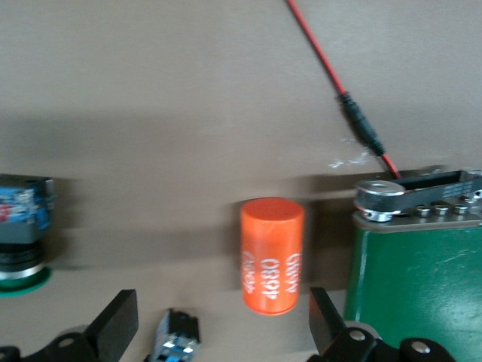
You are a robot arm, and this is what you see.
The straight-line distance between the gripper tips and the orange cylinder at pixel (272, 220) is 60 mm.
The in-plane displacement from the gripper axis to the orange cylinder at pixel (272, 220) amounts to 30 mm right and 34 mm up.
